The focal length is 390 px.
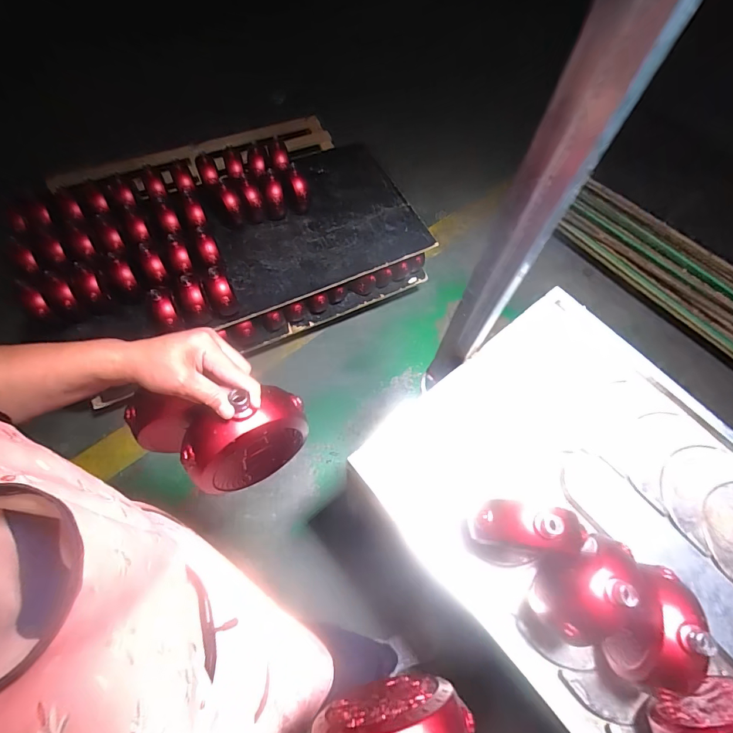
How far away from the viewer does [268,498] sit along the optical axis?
125.6 cm

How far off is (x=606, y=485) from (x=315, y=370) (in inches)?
39.65

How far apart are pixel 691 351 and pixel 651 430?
1179mm

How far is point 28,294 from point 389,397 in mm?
1083

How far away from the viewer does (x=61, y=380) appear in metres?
0.360

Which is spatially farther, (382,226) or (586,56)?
(382,226)

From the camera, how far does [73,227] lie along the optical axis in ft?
3.570

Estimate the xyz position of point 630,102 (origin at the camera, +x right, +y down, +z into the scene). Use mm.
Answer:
(217, -216, 322)

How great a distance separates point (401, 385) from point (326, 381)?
0.273m

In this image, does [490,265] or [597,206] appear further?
[597,206]

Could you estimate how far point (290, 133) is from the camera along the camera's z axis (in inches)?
66.91

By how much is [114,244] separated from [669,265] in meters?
1.844

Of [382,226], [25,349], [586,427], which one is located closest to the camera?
[25,349]

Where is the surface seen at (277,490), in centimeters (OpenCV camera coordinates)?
(-28.8, 40.1, 127.1)

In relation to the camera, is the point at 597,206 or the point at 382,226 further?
the point at 597,206

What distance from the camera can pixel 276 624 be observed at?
0.582m

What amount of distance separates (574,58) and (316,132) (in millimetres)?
1635

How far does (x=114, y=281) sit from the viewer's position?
1.063 meters

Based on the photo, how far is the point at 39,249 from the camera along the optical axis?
105.8cm

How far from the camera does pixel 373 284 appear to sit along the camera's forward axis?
1358 millimetres

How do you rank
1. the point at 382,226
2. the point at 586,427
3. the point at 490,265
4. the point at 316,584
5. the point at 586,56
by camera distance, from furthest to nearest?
the point at 382,226
the point at 316,584
the point at 586,427
the point at 490,265
the point at 586,56

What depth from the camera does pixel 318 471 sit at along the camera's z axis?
1.298 meters

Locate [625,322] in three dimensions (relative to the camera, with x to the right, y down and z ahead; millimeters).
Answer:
(1092, -186, 1652)
